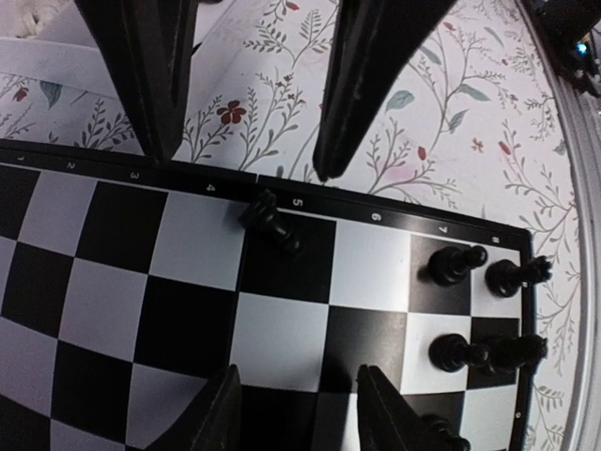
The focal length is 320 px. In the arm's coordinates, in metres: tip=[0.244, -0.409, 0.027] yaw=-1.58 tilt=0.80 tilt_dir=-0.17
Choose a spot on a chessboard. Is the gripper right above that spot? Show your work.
Chessboard: pixel (138, 288)
Spot straight below the gripper: (295, 380)
Error right in the image ≈ -0.056 m
Error up in the image ≈ 0.028 m
Image right, in the arm's axes = (cos(yaw), sin(yaw)) = (cos(-1.58), sin(-1.58)) = (-0.009, -1.000)
Image up, in the arm's axes = (-sin(yaw), cos(yaw)) = (1.000, -0.009)
Move = error right × image right + error up × image up = -0.056 × (-0.009, -1.000) + 0.028 × (1.000, -0.009) = (0.029, 0.056) m
New position = tip + move = (0.244, -0.409) + (0.029, 0.056) = (0.273, -0.353) m
Length of the move = √(0.029² + 0.056²) = 0.063 m
Lined up (within 0.02 m)? 0.063 ≥ 0.02, so no
